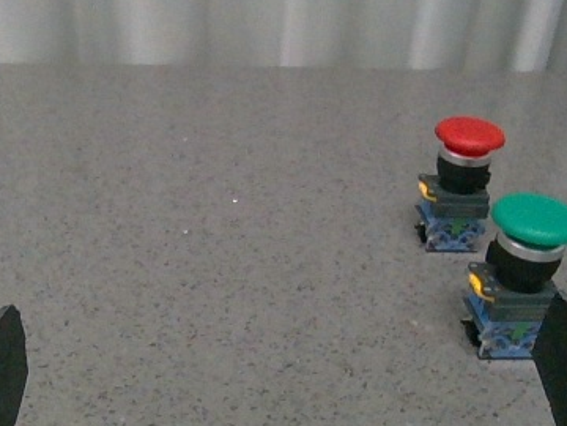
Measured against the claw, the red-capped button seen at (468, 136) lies right.
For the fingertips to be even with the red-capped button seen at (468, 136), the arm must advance 24 centimetres.
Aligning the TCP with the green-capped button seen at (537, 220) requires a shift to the right.
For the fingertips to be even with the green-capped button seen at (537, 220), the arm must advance 15 centimetres.
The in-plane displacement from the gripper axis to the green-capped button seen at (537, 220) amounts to 13 centimetres to the right and 8 centimetres down.
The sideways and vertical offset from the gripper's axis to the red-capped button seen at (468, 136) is 13 centimetres to the right and 8 centimetres down.
